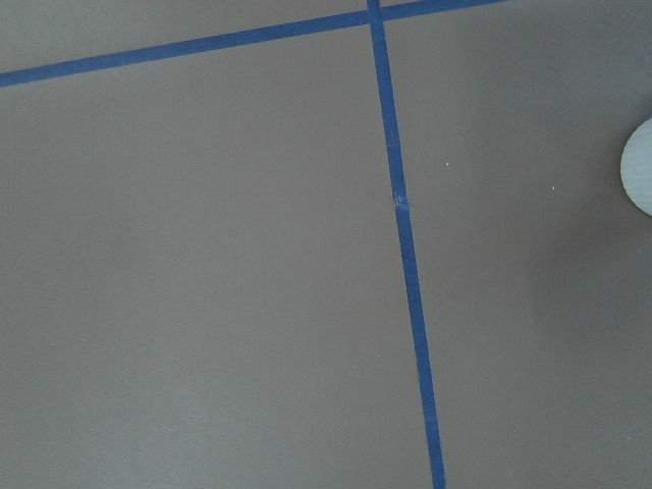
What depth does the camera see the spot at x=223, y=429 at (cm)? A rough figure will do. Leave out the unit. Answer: 37
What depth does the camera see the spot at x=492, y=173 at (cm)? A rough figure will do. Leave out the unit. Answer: 35
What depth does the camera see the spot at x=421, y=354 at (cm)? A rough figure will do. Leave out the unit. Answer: 36
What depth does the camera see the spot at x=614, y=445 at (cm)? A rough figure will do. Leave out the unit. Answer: 36
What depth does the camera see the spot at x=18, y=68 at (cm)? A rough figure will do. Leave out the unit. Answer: 36
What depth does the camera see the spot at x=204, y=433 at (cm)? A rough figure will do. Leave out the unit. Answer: 37
